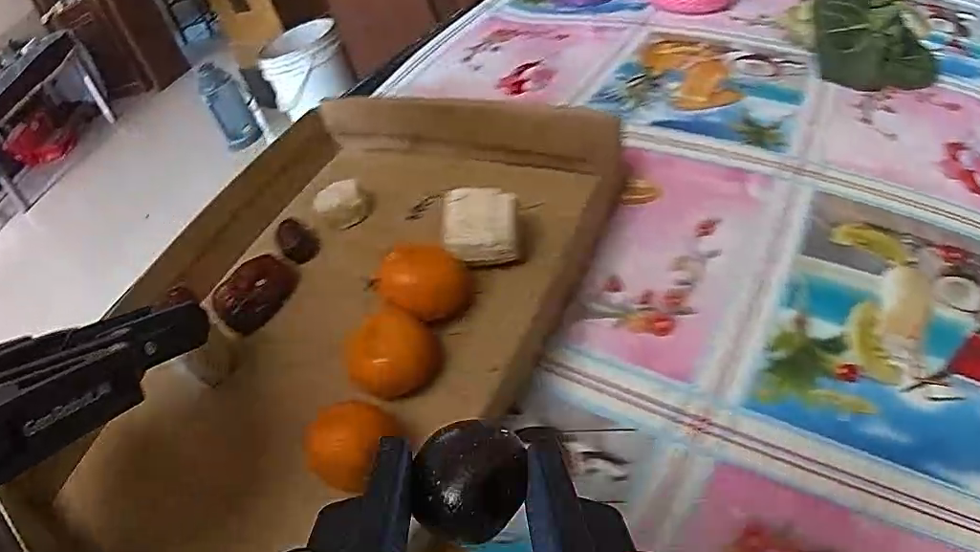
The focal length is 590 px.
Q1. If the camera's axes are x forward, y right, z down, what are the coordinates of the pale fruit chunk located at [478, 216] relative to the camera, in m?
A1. (0.246, 0.007, -0.035)

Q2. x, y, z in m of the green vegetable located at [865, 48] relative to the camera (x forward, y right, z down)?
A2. (0.276, 0.250, -0.156)

